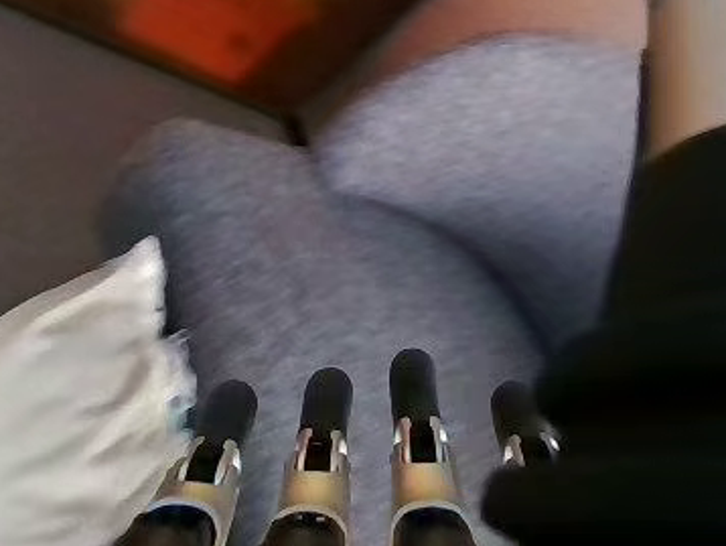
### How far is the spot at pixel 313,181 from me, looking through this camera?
67.7 cm

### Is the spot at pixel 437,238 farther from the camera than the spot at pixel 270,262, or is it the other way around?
The spot at pixel 437,238

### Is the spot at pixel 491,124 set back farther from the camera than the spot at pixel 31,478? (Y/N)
Y

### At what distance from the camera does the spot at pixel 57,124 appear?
97.1 cm

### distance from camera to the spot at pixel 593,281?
88.7 cm

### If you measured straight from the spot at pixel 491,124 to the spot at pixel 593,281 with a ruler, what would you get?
30.2 cm

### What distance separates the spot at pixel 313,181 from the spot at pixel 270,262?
15.7 cm

